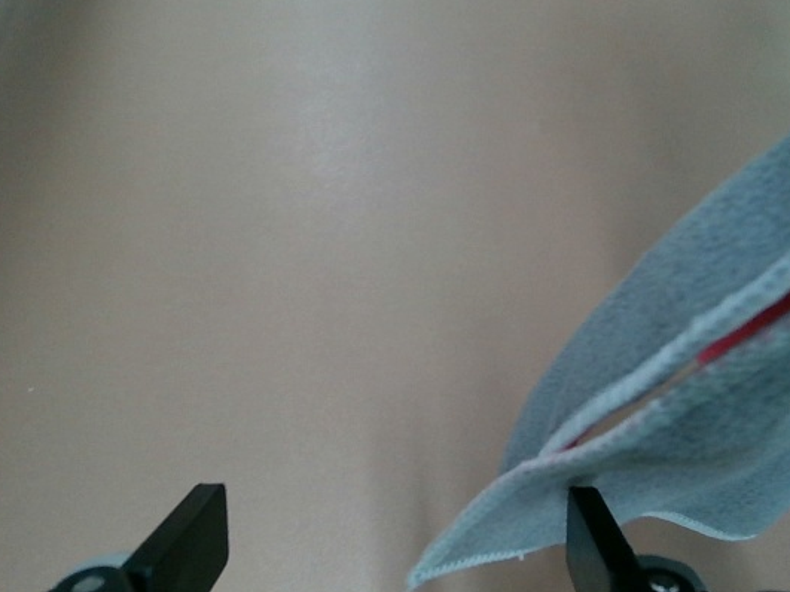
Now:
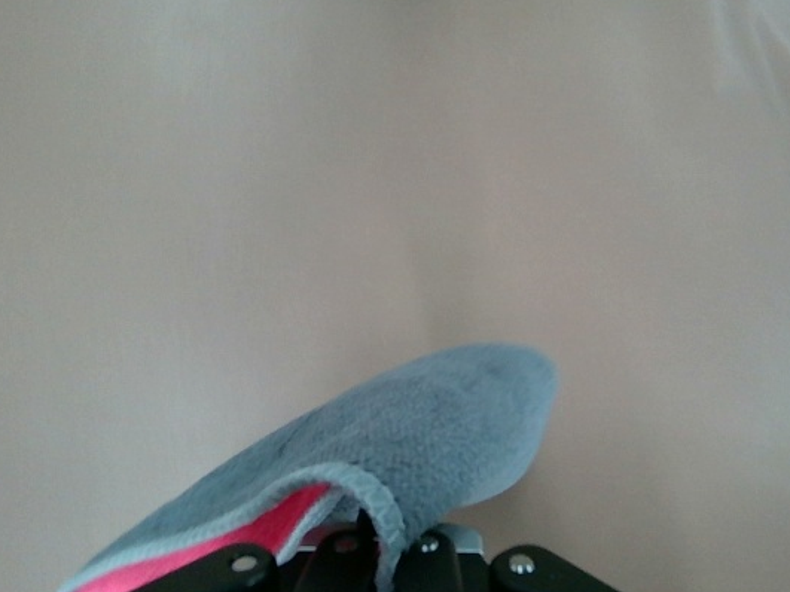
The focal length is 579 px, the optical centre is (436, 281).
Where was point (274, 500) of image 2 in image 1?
moved
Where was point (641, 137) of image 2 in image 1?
out of view
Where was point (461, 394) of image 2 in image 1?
moved
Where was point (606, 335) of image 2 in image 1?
out of view
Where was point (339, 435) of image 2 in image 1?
moved
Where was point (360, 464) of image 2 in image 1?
moved
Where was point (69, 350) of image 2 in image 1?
out of view
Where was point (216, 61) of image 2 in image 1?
[362, 434]
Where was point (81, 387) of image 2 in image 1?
out of view
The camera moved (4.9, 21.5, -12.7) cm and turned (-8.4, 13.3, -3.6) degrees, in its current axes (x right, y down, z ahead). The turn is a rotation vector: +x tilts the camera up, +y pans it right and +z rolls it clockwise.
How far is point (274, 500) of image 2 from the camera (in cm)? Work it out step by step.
In image 1: it moved, so can't triangulate
Depth ~ 15.0 cm
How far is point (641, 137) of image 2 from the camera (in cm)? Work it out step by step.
In image 1: out of view, so can't triangulate
Depth ~ 52.8 cm
